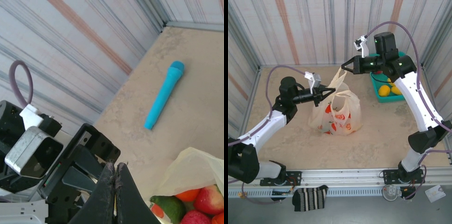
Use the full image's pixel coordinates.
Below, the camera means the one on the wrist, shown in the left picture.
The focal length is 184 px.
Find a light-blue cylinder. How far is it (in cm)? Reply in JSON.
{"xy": [164, 95], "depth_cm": 56.6}
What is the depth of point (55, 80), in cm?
69.8
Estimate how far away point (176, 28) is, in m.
0.71
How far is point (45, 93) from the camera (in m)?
0.70
